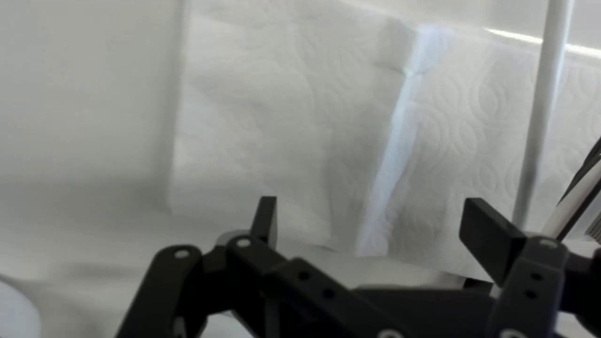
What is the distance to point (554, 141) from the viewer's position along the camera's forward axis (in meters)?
0.239

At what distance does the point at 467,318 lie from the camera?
0.085 meters

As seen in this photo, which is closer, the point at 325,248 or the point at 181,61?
the point at 181,61

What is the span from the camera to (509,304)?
0.079 metres

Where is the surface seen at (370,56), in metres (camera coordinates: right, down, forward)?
(0.039, -0.067, 0.202)

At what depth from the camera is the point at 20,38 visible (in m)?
0.192

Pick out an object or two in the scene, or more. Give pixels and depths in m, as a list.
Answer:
- towel [291, 118]: 0.222 m

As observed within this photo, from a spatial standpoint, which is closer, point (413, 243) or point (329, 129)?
point (329, 129)

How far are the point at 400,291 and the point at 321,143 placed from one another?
5.82 inches

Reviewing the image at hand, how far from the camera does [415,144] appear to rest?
9.26 inches

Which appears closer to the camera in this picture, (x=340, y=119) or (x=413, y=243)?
(x=340, y=119)

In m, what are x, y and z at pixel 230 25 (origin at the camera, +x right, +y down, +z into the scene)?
(-0.040, -0.080, 0.190)

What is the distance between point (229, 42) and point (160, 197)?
0.130m

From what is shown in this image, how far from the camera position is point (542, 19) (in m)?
0.196

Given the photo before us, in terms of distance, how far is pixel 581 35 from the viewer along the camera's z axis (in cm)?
20.2

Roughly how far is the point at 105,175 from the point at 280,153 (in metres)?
0.125

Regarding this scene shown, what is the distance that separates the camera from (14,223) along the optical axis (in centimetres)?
26.8

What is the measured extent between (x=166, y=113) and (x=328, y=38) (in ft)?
0.361
